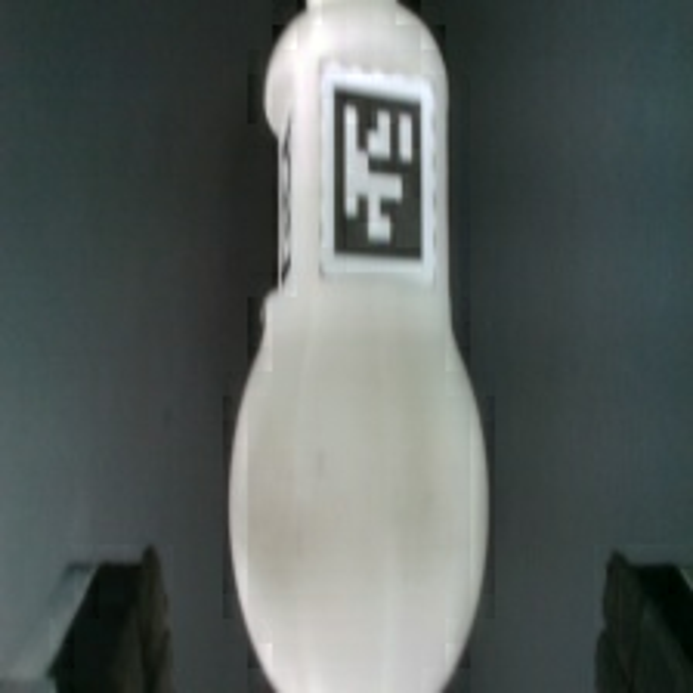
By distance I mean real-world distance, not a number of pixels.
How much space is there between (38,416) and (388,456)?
0.369 ft

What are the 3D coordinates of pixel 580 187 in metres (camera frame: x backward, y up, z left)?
(-0.149, 0.026, -0.069)

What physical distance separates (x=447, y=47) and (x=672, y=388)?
0.091 meters

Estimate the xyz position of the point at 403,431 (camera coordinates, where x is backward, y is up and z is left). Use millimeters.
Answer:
(-97, -10, -10)

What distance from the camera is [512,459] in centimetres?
15.1

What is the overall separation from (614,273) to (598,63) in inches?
1.41

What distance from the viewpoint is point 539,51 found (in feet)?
0.481

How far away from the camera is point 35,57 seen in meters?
0.142

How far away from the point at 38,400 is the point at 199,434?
0.048 metres

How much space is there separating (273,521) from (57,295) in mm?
90

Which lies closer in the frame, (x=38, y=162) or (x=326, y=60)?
(x=326, y=60)

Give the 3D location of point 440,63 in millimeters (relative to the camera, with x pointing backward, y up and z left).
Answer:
(-111, 35, -20)

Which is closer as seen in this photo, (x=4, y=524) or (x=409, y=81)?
(x=409, y=81)

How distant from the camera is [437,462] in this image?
0.098m

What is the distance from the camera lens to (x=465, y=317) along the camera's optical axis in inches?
5.86

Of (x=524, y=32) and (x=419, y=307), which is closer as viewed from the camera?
(x=419, y=307)

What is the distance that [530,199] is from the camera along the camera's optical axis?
148 millimetres

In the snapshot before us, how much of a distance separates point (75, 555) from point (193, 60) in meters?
0.090

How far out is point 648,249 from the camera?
15.0cm

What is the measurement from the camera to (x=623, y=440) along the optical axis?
151 millimetres

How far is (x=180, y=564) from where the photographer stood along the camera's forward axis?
14.9 centimetres
